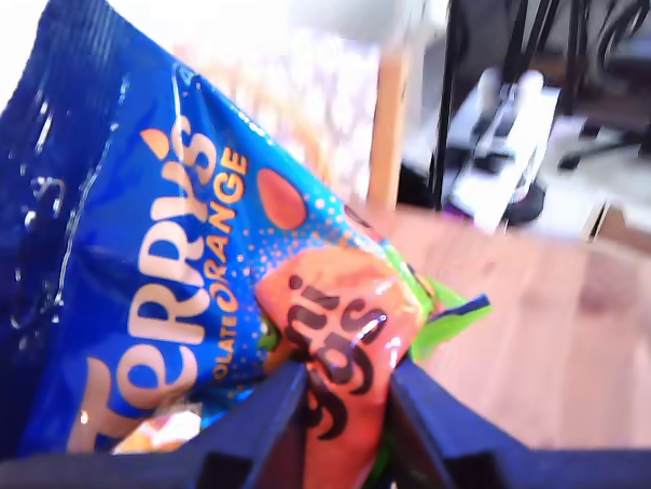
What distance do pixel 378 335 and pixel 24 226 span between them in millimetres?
79

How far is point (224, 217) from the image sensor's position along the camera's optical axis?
116 millimetres

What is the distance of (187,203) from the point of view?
116 millimetres

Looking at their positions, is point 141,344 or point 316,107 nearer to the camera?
point 141,344

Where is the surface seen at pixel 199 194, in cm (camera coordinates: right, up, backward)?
(-3.0, 1.2, -11.6)

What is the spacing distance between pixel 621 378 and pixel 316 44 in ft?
1.467

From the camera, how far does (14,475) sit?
0.056 meters

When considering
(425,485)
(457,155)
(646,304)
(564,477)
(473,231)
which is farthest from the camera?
(457,155)

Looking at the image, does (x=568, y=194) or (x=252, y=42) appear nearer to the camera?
(x=252, y=42)

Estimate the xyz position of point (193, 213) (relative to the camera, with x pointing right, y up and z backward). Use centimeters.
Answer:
(-3.1, 0.7, -11.6)

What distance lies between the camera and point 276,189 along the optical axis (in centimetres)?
11.6

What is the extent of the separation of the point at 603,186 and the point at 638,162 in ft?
1.034

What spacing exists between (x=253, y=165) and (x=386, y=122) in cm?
46.1

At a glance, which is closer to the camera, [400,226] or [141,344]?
[141,344]

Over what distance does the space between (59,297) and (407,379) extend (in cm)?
8.0

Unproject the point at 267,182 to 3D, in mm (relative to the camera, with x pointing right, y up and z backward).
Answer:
(-14, 15, -116)

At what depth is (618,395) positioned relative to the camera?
35.1 cm

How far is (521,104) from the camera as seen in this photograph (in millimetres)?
1742

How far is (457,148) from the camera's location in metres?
1.496

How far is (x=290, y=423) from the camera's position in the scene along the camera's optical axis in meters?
0.098

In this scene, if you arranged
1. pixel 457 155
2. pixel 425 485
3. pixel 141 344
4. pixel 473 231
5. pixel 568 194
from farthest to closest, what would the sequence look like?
pixel 568 194, pixel 457 155, pixel 473 231, pixel 141 344, pixel 425 485

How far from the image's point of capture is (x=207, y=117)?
11.7cm

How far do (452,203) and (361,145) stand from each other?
28.51 inches
